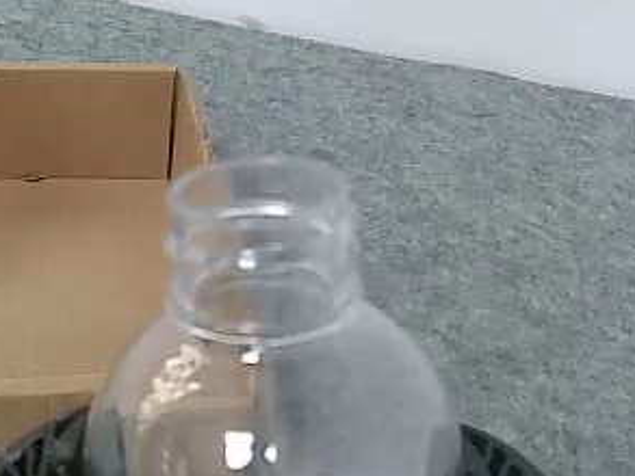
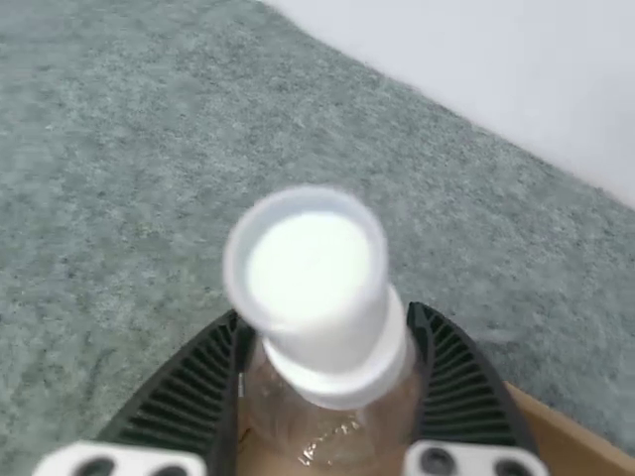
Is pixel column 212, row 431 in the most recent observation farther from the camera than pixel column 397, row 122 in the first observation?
No.
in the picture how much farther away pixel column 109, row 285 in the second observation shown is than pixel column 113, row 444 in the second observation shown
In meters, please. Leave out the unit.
0.123
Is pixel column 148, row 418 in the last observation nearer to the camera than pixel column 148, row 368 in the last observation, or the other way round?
pixel column 148, row 418 in the last observation
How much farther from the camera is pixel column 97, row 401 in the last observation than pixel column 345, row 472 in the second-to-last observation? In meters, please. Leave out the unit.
0.068
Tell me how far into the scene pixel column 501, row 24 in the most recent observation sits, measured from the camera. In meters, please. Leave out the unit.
0.245
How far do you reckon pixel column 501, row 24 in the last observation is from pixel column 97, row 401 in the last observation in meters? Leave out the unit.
0.269
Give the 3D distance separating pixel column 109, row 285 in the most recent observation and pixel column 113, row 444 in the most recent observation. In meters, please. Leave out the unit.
0.138
